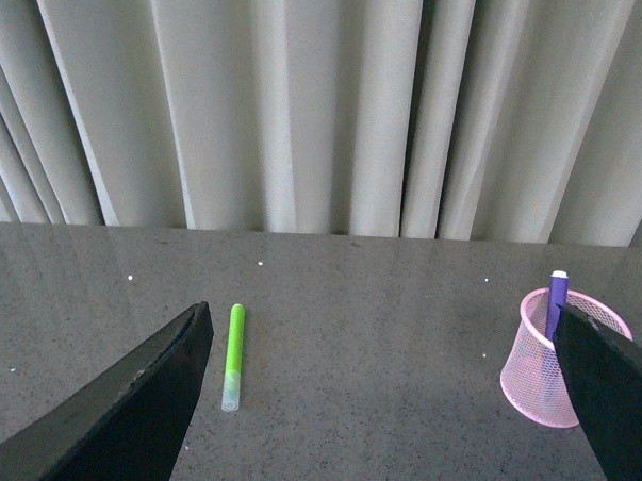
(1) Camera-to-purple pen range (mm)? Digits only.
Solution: 391
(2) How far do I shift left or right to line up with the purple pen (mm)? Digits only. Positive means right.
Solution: 194
